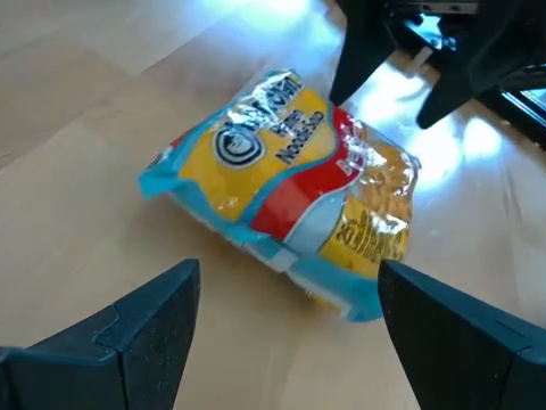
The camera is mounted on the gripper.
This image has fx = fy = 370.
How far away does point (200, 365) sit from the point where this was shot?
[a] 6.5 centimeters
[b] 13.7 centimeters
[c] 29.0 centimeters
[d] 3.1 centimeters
b
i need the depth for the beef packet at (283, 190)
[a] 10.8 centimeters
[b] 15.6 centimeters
b
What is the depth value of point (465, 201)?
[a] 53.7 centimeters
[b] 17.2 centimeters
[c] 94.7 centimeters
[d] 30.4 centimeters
d
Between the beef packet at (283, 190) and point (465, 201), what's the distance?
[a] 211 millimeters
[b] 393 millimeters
a
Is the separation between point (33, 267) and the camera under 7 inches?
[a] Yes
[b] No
a
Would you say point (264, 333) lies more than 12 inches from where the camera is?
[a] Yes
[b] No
b
